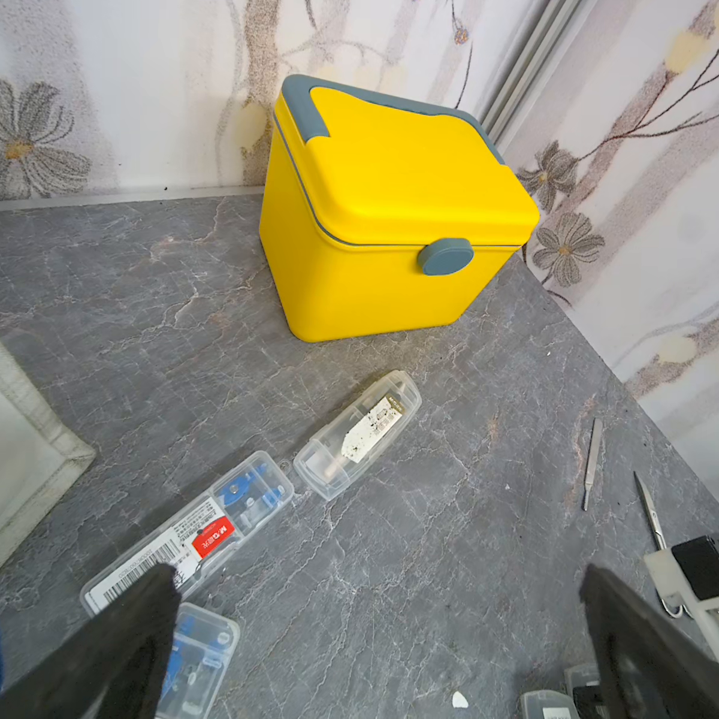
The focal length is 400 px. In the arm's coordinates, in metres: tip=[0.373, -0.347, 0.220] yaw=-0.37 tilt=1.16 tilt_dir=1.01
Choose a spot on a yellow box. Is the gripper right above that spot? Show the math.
Yellow box: pixel (399, 213)
Going straight down, the gripper lands at: (248, 645)
Gap right in the picture ≈ 0.034 m
Gap up in the picture ≈ 0.221 m
Picture right, in the arm's axes = (cos(yaw), sin(yaw)) = (cos(-0.37), sin(-0.37)) = (0.932, -0.362)
Picture up, in the arm's axes = (-sin(yaw), cos(yaw)) = (0.362, 0.932)
Move = gap right · picture right + gap up · picture up = 0.034 · (0.932, -0.362) + 0.221 · (0.362, 0.932) = (0.112, 0.194) m
Goal = tip + move = (0.373, -0.347) + (0.112, 0.194) = (0.485, -0.153) m
Length of the move = √(0.112² + 0.194²) = 0.224 m
Lined up (within 0.02 m)? 0.224 ≥ 0.02, so no
